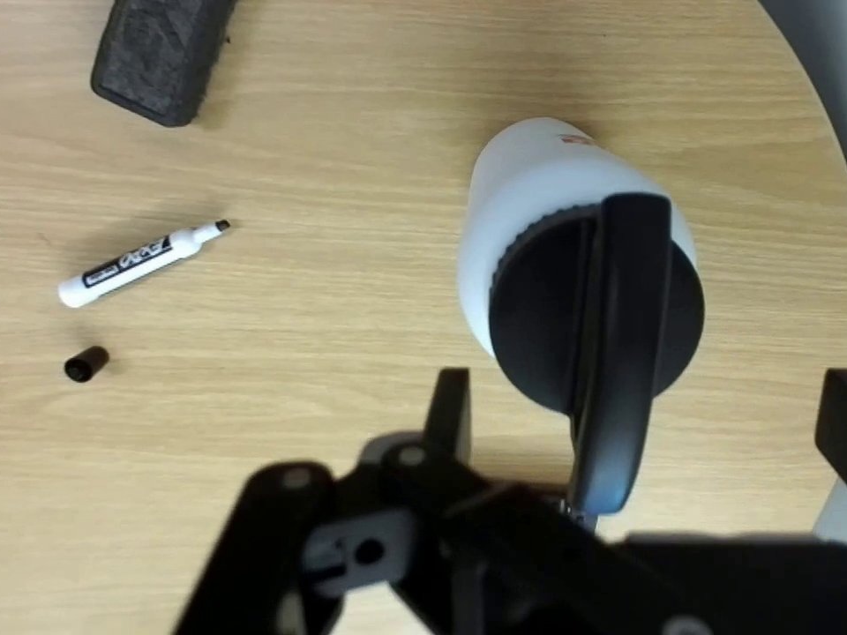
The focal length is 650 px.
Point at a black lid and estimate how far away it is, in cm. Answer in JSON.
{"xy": [557, 345], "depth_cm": 19.9}
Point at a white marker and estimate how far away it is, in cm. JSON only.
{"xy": [181, 243], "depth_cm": 41.1}
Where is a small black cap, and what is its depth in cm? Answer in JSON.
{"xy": [86, 362], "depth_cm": 42.9}
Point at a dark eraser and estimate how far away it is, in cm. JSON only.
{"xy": [165, 33], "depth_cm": 35.7}
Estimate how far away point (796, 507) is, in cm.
53.3
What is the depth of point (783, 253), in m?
0.45
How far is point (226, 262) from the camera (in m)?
0.43
